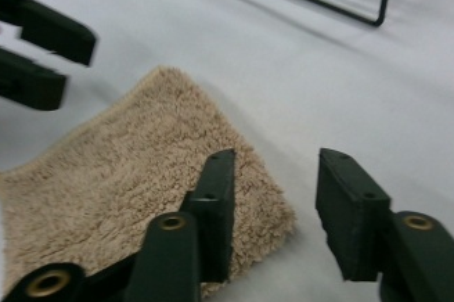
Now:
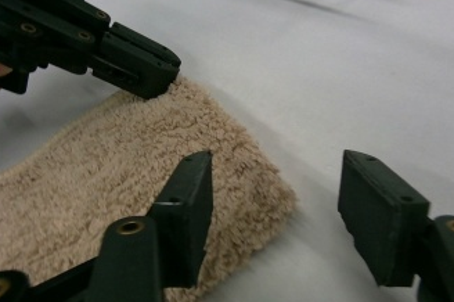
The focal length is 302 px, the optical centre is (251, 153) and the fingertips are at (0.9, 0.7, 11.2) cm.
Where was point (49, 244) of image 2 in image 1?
[60, 240]
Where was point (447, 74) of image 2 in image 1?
[442, 113]
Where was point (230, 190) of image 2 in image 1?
[236, 205]
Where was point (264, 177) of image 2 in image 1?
[268, 196]
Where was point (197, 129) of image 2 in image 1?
[206, 142]
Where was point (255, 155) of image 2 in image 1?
[261, 175]
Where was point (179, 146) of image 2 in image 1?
[188, 157]
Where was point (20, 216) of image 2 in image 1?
[32, 212]
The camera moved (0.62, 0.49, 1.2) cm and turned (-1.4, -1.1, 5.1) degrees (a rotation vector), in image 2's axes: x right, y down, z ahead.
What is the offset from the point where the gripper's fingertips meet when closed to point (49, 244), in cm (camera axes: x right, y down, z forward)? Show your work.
Same point in image 1: (60, 240)
Lens distortion: small
With the camera's turn undone = (60, 240) rotated by (1.4, 1.1, -5.1) degrees = (77, 247)
Shift in x = 77 - 49 = 28 px
Pixels from centre = 77 - 251 = -174 px
Depth = (focal length · move right - pixels from centre · move ahead) / shift = (302 · 0.62 - (-174) · 1.2) / 28 = (187.24 - (-208.8)) / 28 = 396.04 / 28 = 14.1 cm
Right of the camera = (x - centre x) · depth / focal length = (49 - 251) · 14.1 / 302 = -9.4 cm
Down from the camera = (y - centre y) · depth / focal length = (244 - 153) · 14.1 / 302 = 4.2 cm
Offset = (right, down, depth) - fingertips = (-9.4, 4.2, 14.1) - (0.9, 0.7, 11.2) = (-10.3, 3.5, 2.9) cm
Between the fingers? no
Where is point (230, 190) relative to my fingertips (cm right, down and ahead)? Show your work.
Same point in image 1: (236, 205)
Lens distortion: small
With the camera's turn undone = (236, 205) rotated by (1.4, 1.1, -5.1) degrees = (246, 198)
Shift in x = 246 - 230 = 16 px
Pixels from centre = 246 - 251 = -5 px
Depth = (focal length · move right - pixels from centre · move ahead) / shift = (302 · 0.62 - (-5) · 1.2) / 16 = (187.24 - (-6)) / 16 = 193.24 / 16 = 12.1 cm
Right of the camera = (x - centre x) · depth / focal length = (230 - 251) · 12.1 / 302 = -0.8 cm
Down from the camera = (y - centre y) · depth / focal length = (190 - 153) · 12.1 / 302 = 1.5 cm
Offset = (right, down, depth) - fingertips = (-0.8, 1.5, 12.1) - (0.9, 0.7, 11.2) = (-1.7, 0.8, 0.9) cm
Between the fingers? maybe
